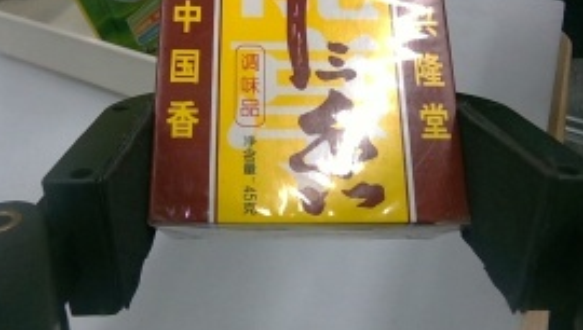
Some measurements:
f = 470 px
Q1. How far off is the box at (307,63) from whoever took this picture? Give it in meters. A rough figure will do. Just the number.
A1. 0.08

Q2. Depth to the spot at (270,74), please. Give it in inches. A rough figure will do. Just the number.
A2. 3

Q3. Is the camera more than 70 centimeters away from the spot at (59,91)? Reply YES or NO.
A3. NO

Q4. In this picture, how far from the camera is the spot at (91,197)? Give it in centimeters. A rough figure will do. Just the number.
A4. 6

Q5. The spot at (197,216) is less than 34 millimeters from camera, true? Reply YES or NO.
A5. NO

